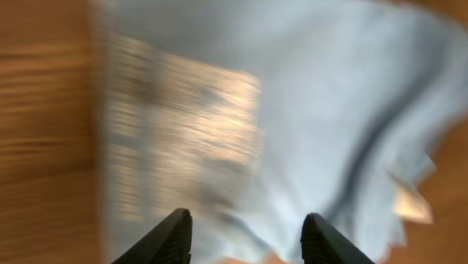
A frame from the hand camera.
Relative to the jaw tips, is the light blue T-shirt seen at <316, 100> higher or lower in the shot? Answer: Higher.
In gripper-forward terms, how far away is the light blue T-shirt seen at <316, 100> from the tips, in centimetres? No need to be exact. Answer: 12
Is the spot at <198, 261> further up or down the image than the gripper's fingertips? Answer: Down.
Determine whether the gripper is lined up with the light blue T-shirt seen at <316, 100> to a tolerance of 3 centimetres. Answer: Nope.
